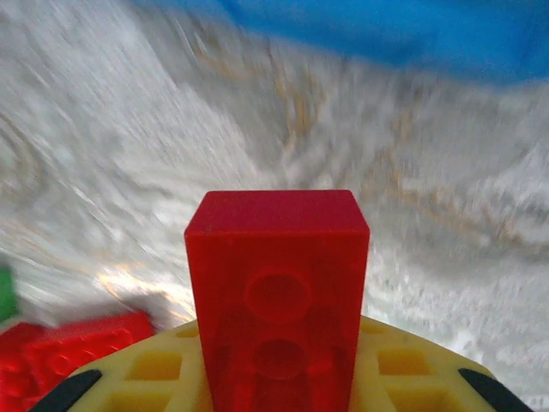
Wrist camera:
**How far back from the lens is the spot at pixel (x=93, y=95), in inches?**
approximately 6.9 in

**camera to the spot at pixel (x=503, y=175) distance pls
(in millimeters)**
approximately 161 mm

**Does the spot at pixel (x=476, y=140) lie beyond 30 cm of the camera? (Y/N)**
N

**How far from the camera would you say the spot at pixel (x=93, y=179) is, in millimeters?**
approximately 183 mm

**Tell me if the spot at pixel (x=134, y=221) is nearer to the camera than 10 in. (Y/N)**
Y

